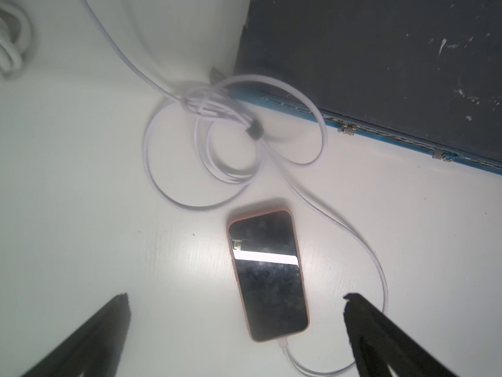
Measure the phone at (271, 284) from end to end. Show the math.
Actual span ≈ 14.8 cm
Edge pixels: (257, 212), (282, 336)
Span in pixels = √((282 − 257)² + (336 − 212)²) = 126 px
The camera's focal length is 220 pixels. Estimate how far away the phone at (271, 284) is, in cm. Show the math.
Depth = focal length × actual span ÷ span in pixels = 220 × 14.8 ÷ 126 = 25.8 cm
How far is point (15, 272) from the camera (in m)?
0.238
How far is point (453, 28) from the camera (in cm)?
18.6
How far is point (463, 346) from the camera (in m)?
0.302
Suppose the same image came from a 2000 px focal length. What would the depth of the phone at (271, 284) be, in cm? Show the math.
Depth = focal length × actual span ÷ span in pixels = 2000 × 14.8 ÷ 126 = 234.9 cm
